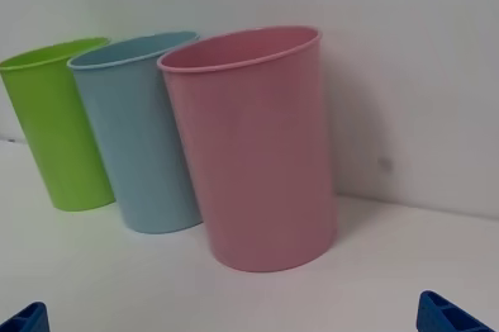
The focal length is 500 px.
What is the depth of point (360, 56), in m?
0.545
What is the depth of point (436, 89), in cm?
51.2
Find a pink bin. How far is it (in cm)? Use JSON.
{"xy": [251, 126], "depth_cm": 44.8}
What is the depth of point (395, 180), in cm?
58.7
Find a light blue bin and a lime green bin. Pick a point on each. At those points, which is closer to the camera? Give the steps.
Light blue bin: at (128, 109), depth ≈ 55.8 cm
Lime green bin: at (42, 93), depth ≈ 65.3 cm
Comparison: 55.8 < 65.3
Closer: light blue bin
